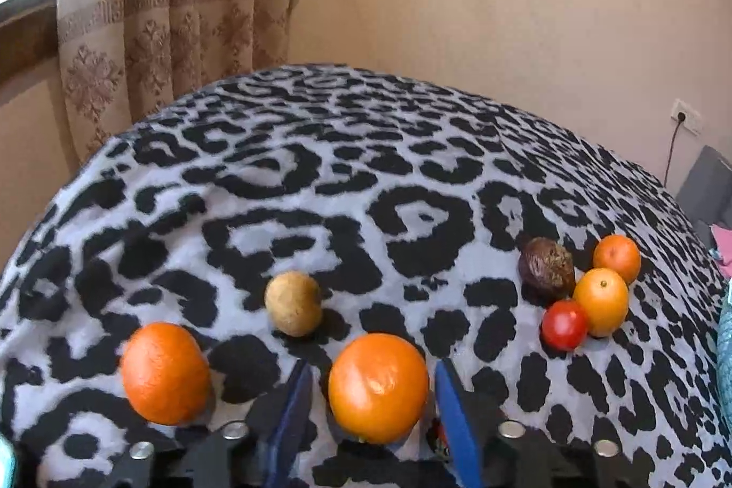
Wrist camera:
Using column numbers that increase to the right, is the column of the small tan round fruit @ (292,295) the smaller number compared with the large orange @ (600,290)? yes
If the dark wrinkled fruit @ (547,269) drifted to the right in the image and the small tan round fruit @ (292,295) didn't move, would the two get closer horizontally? no
